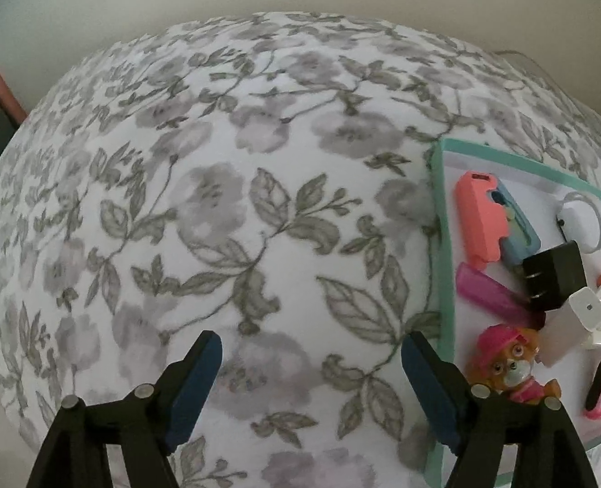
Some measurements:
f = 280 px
Q: Next: depth of the spot at pixel (x=179, y=150) minus depth of the spot at pixel (x=318, y=249).
A: approx. 5 cm
Q: Looking at this photo, would you say the spot at pixel (x=472, y=266) is nearer to the camera than the spot at pixel (x=428, y=120)? True or false?
A: true
Q: Is distance camera to the spot at pixel (x=370, y=457) smaller than 19 cm? True or false?
A: true
Q: Tell me the distance between the spot at pixel (x=179, y=150) and the spot at pixel (x=370, y=457).
A: approx. 28 cm
Q: Please report the distance between the lens and the spot at pixel (x=350, y=186).
A: approx. 20 cm
Q: what is distance of the spot at pixel (x=476, y=109) to the camera
A: approx. 23 cm
